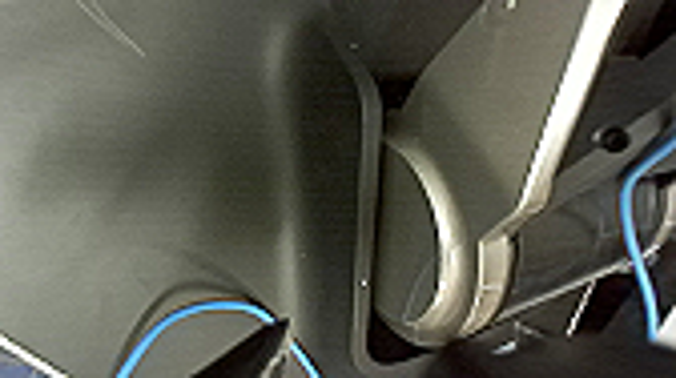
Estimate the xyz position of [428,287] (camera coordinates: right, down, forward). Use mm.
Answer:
(44, 41, 166)

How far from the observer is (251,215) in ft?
0.638

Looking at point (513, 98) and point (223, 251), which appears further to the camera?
point (223, 251)

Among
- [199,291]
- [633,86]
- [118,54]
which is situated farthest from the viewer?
[199,291]

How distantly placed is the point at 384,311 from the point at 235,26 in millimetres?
168

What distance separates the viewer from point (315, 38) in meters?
0.177

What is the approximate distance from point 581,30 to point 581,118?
2.9 cm

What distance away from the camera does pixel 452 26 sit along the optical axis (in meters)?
0.264

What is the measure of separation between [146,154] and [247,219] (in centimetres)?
5.8

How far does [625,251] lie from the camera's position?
0.203 m

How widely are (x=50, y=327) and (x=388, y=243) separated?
16.3cm

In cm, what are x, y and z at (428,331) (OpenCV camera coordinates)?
(4.7, 6.6, 17.9)

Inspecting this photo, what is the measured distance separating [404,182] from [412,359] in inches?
5.40

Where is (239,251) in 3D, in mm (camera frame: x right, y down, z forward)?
(-51, 29, 196)

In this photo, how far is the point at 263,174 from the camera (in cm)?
19.2

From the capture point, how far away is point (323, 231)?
19.7cm

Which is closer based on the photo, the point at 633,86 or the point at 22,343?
the point at 633,86

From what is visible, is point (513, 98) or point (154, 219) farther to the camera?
point (154, 219)

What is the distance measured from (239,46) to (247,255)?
4.25 inches

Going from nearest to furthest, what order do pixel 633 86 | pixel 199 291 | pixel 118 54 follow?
pixel 633 86 → pixel 118 54 → pixel 199 291

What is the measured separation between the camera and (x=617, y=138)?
12.0 cm

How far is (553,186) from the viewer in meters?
0.133

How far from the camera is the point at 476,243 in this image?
0.148 m
